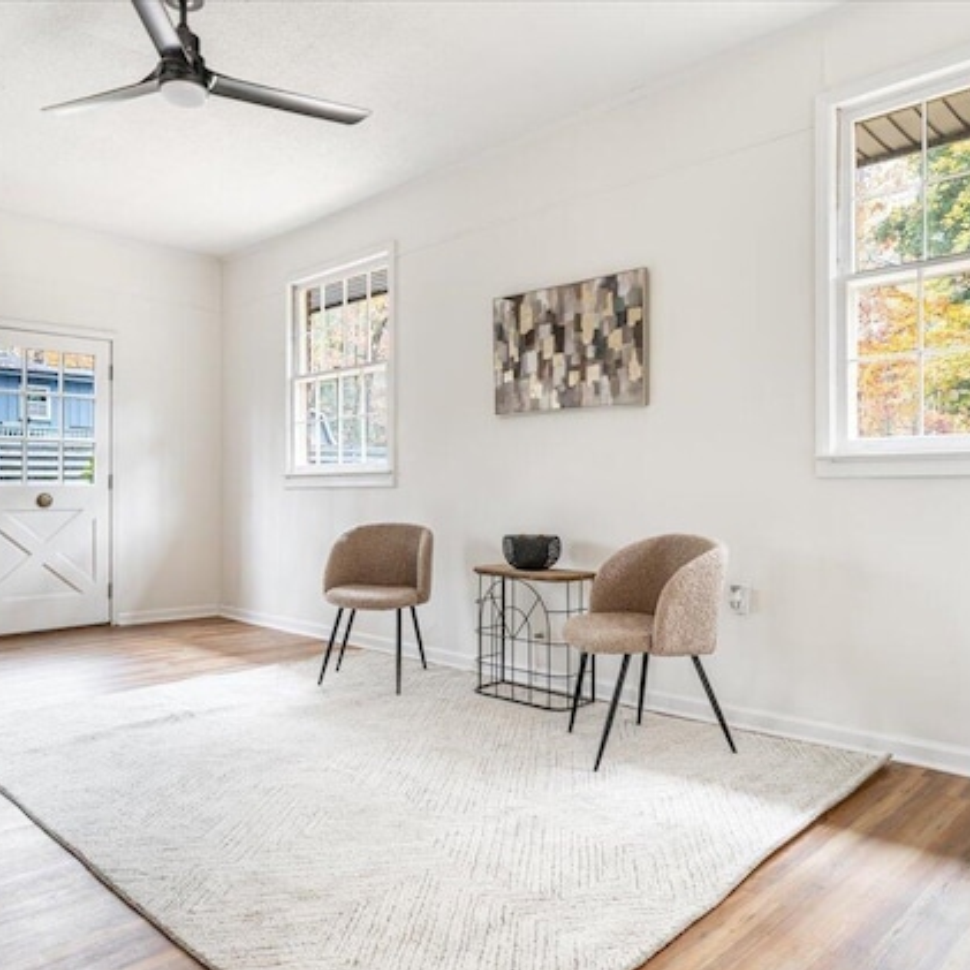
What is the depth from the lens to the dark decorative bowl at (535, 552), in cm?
378.7
